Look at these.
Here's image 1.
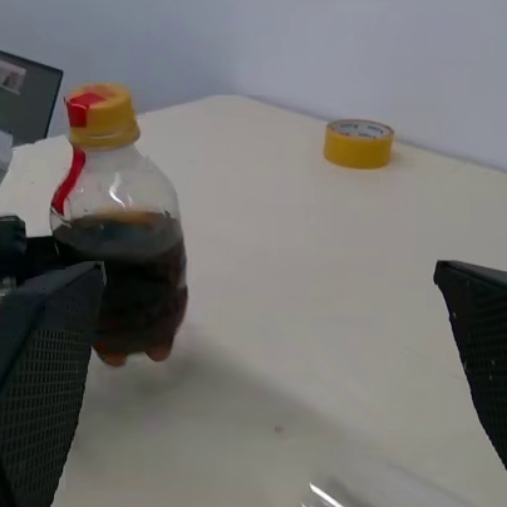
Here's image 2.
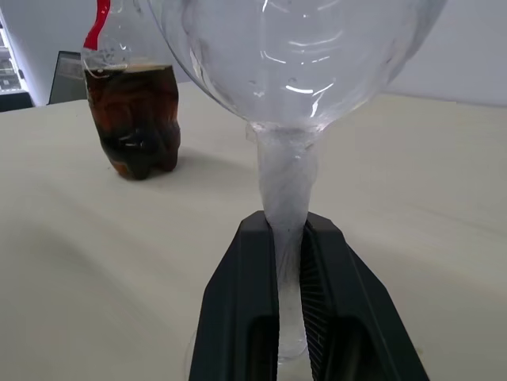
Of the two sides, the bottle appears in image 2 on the left.
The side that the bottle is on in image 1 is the left.
